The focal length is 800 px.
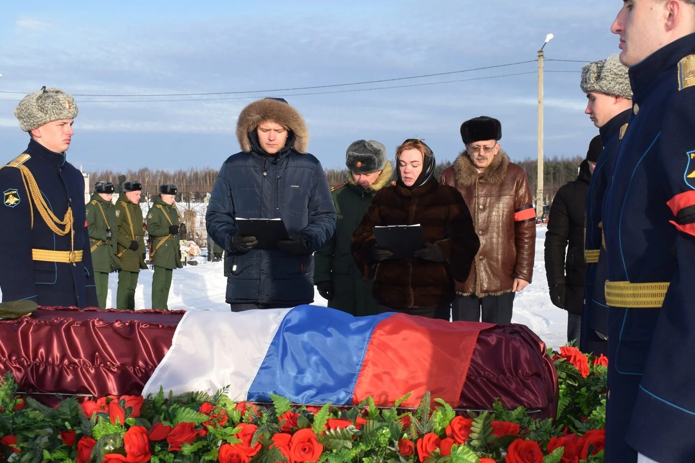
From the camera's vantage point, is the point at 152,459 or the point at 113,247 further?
the point at 113,247

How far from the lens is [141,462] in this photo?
2533mm

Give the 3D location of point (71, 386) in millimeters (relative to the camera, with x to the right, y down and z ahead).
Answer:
(-1042, 585, 3031)

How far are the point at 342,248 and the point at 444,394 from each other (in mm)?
3487

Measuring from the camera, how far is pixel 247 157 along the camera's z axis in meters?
4.77

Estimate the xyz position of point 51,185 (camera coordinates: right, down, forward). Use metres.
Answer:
(-1.56, -0.24, 4.26)

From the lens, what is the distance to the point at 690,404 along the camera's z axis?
1.55 metres

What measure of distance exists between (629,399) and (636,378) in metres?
0.05

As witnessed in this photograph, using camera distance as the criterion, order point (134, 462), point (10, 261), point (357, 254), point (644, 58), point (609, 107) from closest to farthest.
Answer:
point (644, 58) < point (134, 462) < point (609, 107) < point (10, 261) < point (357, 254)

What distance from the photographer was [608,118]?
3.38 meters

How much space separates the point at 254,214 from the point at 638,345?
3246 mm

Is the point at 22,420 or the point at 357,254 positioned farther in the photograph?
the point at 357,254

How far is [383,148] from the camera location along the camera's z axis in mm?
6209

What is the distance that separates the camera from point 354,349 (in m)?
2.86

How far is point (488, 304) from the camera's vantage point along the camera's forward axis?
18.2 ft

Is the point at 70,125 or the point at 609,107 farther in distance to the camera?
the point at 70,125

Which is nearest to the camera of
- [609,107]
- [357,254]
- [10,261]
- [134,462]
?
[134,462]

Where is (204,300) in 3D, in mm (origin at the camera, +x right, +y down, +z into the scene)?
(-2311, 1119, 13024)

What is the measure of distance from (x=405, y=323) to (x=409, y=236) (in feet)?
6.07

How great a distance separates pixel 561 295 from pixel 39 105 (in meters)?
3.71

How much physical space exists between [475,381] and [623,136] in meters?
1.18

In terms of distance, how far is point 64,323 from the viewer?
10.3 feet

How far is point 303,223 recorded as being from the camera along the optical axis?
4.79 metres
